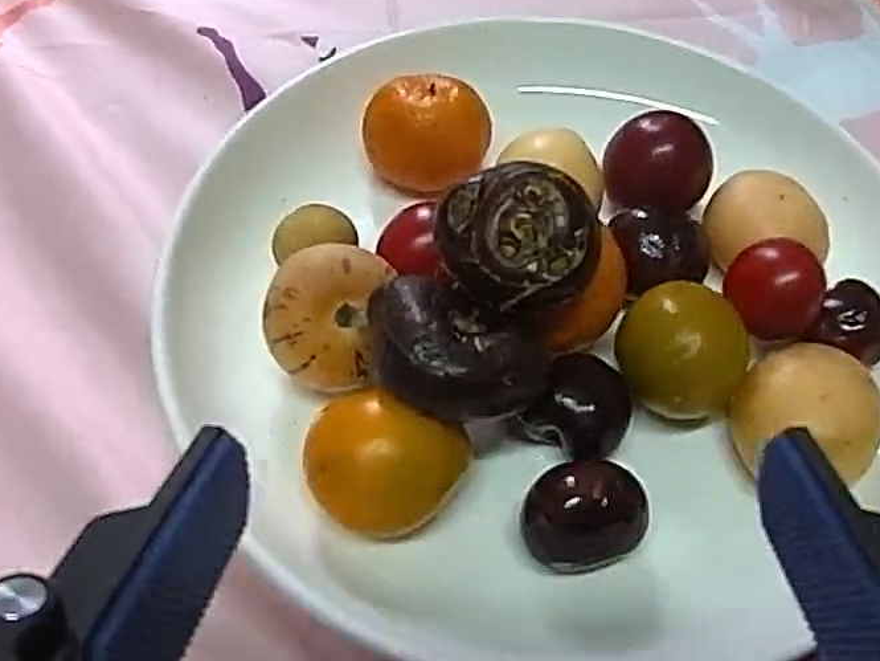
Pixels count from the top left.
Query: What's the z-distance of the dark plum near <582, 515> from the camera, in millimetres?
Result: 192 mm.
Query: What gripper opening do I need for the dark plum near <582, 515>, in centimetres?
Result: 3.3 cm.
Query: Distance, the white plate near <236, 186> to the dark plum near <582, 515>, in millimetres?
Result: 153 mm.
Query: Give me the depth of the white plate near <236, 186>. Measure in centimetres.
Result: 26.0 cm.
